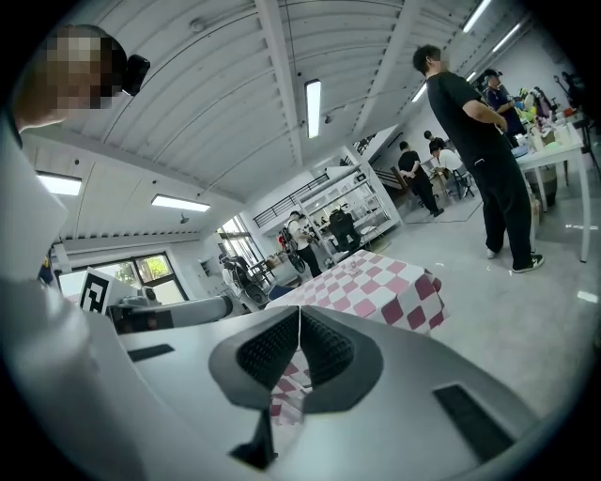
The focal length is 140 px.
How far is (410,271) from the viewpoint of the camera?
421mm

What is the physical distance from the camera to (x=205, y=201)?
2.840 metres

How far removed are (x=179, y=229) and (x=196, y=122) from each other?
3.036 m

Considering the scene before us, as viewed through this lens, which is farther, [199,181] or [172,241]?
[172,241]

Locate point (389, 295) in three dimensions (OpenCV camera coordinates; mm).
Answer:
(282, 188, 393)

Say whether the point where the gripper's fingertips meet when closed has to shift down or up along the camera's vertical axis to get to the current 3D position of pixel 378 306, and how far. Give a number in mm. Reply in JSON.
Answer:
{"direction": "down", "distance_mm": 162}

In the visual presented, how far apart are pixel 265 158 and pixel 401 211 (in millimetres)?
3932

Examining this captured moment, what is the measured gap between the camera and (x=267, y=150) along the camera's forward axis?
8.393 feet

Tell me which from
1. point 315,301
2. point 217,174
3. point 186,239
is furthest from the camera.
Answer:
point 186,239

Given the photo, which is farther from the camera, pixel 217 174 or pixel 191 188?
pixel 217 174

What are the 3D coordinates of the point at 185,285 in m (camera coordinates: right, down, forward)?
(-2.884, 1.206, 2.867)

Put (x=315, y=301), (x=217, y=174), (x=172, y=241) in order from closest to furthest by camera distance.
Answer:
(x=315, y=301) < (x=217, y=174) < (x=172, y=241)

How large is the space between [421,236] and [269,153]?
3344 millimetres

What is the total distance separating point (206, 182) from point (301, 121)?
2.143m

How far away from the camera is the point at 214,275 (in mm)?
3336

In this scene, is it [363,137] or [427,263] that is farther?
[363,137]

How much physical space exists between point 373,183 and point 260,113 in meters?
3.180

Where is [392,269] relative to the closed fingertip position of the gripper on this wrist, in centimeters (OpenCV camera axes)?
(37.8, 7.8, 40.2)

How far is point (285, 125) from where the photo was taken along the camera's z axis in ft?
6.994

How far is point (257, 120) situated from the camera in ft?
5.664

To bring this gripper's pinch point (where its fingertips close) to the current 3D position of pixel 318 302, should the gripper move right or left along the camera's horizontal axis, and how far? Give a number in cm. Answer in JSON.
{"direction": "right", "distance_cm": 8.9}

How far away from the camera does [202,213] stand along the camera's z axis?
323.5cm

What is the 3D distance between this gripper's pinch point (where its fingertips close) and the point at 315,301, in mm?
612

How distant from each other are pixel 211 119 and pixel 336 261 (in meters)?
3.409

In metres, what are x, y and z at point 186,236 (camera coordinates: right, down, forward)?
(-3.353, -0.016, 3.494)

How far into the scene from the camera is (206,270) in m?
3.208

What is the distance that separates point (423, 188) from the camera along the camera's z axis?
92.72 inches
